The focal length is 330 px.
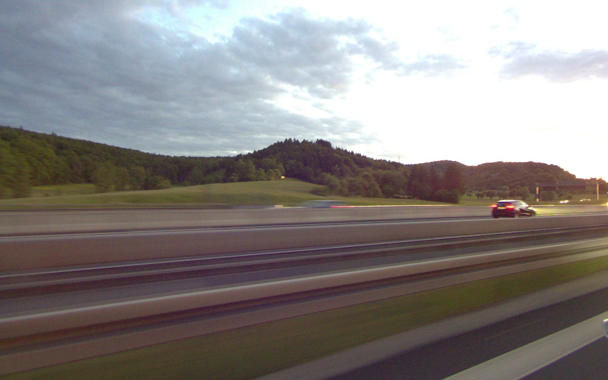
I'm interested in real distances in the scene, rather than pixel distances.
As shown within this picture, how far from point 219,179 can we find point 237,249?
2.75m

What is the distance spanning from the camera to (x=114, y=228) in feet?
51.2

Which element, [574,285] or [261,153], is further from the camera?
[574,285]

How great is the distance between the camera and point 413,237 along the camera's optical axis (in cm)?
379

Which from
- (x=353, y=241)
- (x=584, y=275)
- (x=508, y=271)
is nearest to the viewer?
(x=353, y=241)

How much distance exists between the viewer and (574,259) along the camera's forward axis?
6566 mm

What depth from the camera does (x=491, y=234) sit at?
16.6 feet

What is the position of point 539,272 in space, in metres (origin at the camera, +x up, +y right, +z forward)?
(-1.37, 4.07, 5.65)

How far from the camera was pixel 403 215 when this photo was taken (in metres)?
25.6

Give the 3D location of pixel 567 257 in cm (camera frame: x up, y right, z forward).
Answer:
(-107, 436, 539)

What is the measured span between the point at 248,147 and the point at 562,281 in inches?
238

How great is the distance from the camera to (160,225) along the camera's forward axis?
16679 mm

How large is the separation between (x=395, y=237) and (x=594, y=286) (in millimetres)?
4504

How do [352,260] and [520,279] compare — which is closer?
[520,279]

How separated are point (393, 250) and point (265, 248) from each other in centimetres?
538

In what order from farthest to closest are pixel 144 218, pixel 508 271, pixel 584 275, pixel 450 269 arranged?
pixel 144 218
pixel 584 275
pixel 508 271
pixel 450 269

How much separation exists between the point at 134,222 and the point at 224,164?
13.2 m

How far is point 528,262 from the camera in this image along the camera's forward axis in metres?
4.72

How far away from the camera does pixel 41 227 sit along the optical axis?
14.3 m

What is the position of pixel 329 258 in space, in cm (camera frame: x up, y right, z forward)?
(-133, 51, 658)

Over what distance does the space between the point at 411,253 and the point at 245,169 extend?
4532 millimetres

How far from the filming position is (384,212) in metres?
24.7
